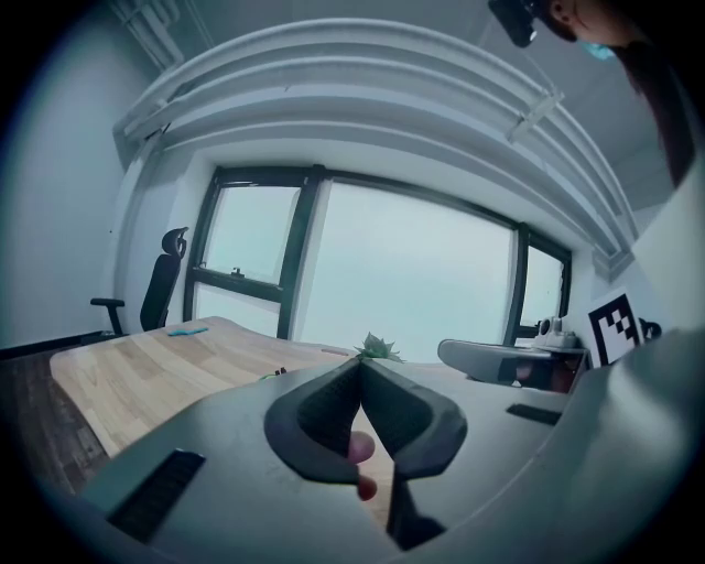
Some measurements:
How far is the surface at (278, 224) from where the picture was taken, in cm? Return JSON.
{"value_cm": 106.0}

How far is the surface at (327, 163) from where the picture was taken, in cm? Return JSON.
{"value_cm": 96.5}

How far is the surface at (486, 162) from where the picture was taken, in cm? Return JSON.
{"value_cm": 74.5}

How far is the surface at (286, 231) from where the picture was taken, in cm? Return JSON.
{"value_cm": 106.0}

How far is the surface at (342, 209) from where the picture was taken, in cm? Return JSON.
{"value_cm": 108.5}

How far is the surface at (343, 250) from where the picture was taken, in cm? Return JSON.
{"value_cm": 108.1}

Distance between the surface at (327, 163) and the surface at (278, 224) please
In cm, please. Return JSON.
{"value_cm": 53.1}

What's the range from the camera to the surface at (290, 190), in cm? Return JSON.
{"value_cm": 104.5}

